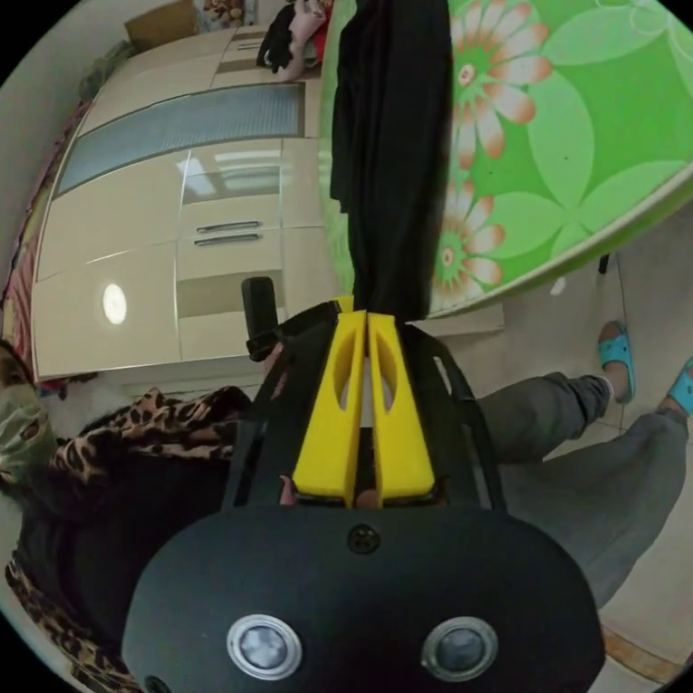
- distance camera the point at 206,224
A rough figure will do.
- That's 972 millimeters.
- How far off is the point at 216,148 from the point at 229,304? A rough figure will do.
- The distance is about 800 millimeters.
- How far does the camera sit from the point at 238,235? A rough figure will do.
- Looks like 1013 millimeters.
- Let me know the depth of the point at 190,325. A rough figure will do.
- It's roughly 1018 millimeters from the lens.
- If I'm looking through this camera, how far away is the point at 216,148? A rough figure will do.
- Depth: 928 millimeters.
